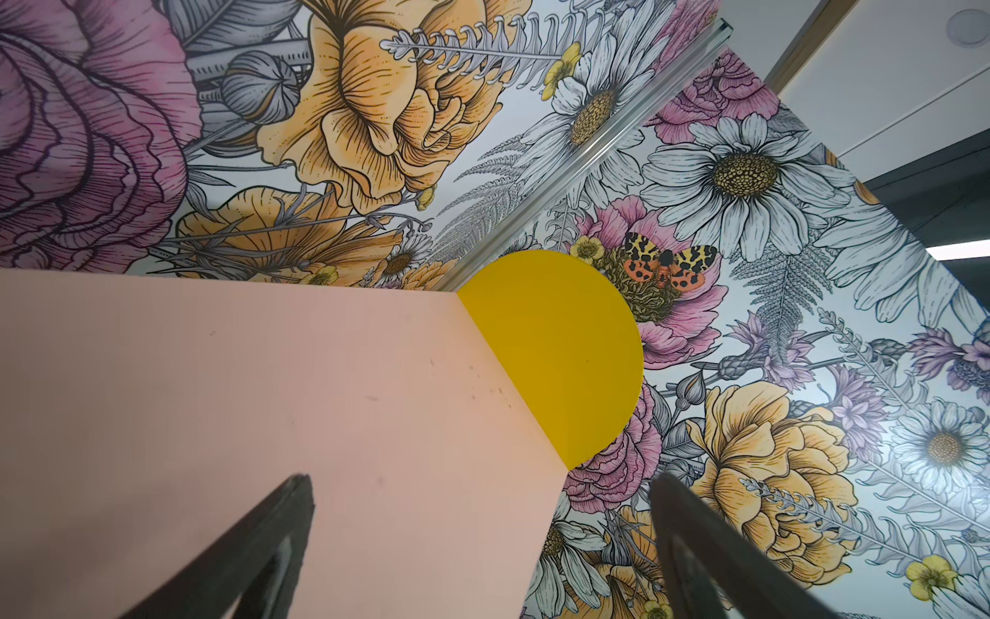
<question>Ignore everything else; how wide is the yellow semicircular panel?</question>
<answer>5.1 inches</answer>
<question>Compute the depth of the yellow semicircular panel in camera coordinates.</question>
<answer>13.0 inches</answer>
